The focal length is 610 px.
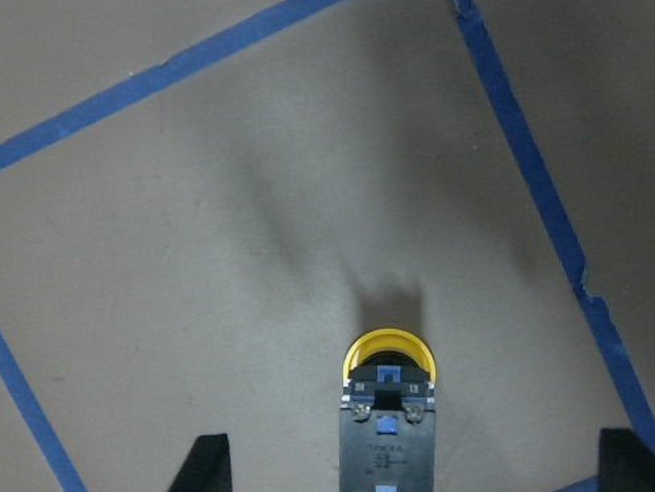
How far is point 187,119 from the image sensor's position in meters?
0.237

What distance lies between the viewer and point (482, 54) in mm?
225

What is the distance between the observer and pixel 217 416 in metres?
0.256

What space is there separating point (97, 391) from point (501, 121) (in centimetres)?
19.5

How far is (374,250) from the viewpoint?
240 millimetres

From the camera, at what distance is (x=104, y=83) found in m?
0.237

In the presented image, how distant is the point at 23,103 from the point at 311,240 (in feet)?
0.403

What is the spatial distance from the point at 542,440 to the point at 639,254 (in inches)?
3.34

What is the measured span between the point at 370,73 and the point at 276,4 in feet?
0.141

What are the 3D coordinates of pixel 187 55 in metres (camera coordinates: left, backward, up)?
(0.053, -0.233, 0.072)

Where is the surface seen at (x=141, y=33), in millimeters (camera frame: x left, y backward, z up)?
(70, -233, 80)

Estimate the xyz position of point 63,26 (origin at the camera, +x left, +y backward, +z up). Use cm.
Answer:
(10.0, -23.5, 8.3)

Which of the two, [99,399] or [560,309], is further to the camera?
[99,399]

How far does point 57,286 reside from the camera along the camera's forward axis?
0.252 meters

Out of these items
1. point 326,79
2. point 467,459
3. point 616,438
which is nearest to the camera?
point 616,438

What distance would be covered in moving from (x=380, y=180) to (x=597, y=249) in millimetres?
89

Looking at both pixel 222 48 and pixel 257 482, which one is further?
pixel 257 482

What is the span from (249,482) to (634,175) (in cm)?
19.9

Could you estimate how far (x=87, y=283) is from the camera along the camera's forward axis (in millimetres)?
251

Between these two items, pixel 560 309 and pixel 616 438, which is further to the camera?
pixel 560 309

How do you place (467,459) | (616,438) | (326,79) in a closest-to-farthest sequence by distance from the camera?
(616,438)
(326,79)
(467,459)

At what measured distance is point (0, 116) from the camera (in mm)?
242

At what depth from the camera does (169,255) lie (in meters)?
0.246
